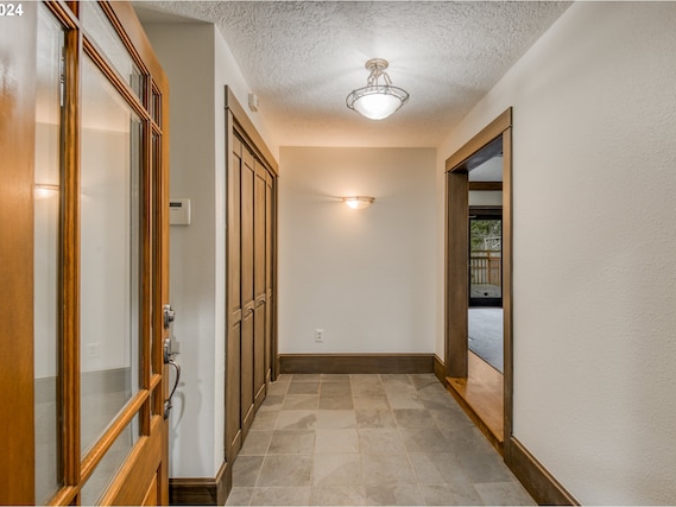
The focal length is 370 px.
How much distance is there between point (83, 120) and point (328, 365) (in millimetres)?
3632

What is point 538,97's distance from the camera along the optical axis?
2.00 m

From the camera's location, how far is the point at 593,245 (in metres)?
1.55

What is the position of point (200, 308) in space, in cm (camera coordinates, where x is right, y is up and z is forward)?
(-72, -29, 195)

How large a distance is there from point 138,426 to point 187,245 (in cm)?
103

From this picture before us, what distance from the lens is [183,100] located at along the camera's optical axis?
194 centimetres

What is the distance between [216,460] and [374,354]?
7.81 feet

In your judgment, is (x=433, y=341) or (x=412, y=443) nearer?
(x=412, y=443)

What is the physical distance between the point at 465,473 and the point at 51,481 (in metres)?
2.23

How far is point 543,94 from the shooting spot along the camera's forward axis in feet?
6.42

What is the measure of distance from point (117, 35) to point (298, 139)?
3001 mm

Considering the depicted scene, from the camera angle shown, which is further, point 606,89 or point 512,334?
point 512,334

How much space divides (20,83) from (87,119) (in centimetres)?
34

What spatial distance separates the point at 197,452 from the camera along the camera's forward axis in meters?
1.95

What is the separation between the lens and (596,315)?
1.53m

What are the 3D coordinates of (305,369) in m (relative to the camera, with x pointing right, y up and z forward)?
(-0.36, -1.31, 4.11)

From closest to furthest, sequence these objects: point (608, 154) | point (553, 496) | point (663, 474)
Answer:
point (663, 474), point (608, 154), point (553, 496)

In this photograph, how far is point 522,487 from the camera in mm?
2084

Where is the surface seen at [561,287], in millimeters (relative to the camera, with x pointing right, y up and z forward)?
(1117, -173, 1791)

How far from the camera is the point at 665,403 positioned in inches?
47.2

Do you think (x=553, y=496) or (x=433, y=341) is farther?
(x=433, y=341)

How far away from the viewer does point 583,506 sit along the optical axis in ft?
5.26

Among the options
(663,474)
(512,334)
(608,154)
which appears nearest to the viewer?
(663,474)
